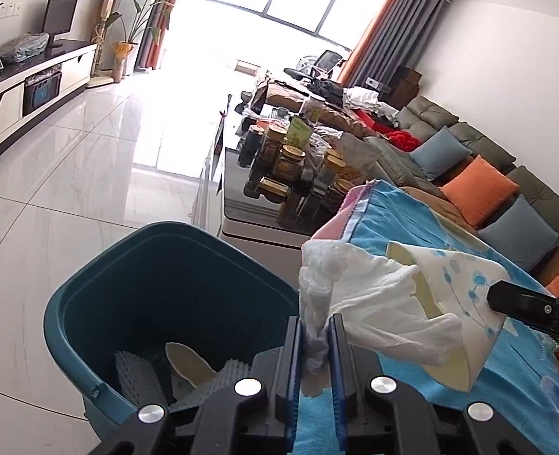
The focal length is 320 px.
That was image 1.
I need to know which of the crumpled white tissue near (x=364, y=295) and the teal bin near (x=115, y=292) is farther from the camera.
teal bin
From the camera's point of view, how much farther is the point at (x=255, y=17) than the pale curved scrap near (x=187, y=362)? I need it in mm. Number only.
3535
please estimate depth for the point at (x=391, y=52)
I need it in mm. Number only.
3049
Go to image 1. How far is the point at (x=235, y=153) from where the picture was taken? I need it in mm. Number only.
1177
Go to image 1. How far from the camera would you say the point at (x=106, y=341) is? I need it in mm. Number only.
274
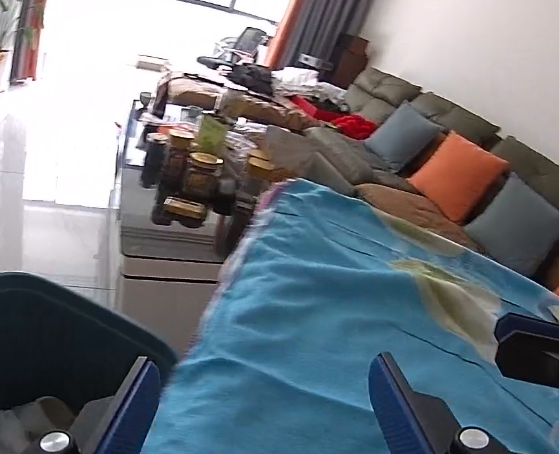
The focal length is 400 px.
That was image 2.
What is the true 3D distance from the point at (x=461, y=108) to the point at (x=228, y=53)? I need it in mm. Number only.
2460
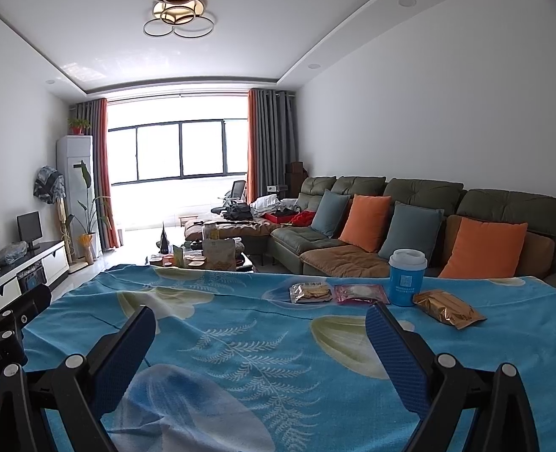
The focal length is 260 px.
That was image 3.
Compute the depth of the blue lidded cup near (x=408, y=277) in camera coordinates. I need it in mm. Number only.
326
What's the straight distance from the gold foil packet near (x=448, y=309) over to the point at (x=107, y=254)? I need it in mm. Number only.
3763
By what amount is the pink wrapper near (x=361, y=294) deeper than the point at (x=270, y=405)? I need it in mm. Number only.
197
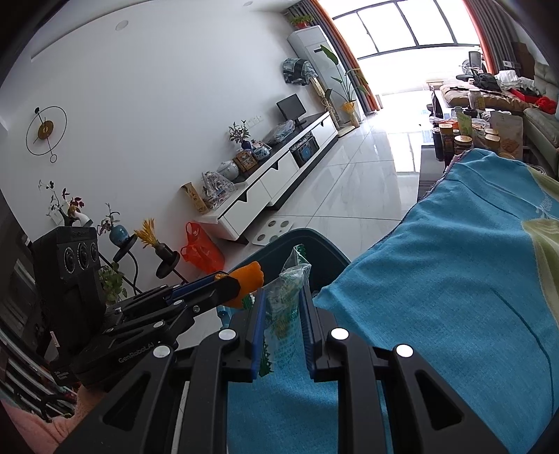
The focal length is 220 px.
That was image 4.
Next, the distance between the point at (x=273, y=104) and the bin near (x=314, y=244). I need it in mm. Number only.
2412
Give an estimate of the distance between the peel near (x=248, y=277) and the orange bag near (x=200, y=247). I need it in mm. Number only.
1475
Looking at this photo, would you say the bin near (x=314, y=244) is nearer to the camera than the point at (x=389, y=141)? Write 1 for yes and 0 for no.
1
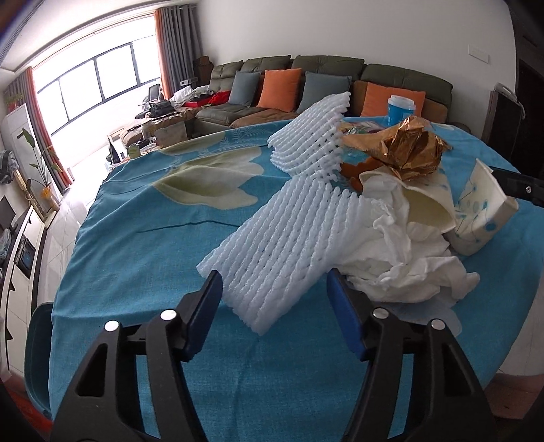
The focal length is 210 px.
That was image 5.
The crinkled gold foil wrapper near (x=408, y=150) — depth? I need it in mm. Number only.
156
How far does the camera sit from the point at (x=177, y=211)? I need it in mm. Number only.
216
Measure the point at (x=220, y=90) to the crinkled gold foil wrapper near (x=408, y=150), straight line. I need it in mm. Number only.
2627
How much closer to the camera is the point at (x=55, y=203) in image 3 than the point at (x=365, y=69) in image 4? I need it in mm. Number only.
583
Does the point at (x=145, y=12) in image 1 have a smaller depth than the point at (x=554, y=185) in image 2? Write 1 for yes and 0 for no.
0
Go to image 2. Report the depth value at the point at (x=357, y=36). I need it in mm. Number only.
3180
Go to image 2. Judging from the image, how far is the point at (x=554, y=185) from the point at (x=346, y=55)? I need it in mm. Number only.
2233
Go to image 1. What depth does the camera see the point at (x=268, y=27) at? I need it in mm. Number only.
3958
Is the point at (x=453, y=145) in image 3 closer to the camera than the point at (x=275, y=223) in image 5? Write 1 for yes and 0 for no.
0
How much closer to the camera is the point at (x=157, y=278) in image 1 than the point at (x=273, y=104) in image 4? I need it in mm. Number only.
1822
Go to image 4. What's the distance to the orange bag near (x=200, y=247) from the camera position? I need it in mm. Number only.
1528
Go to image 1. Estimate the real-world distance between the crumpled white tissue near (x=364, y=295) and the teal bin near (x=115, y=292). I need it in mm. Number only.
235
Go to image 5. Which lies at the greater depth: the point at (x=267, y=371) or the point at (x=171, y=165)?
point at (x=171, y=165)
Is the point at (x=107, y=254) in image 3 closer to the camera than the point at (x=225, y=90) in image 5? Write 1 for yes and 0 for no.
0
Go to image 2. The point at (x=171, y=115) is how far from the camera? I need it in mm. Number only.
1518
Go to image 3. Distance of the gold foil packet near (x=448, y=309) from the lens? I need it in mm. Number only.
275
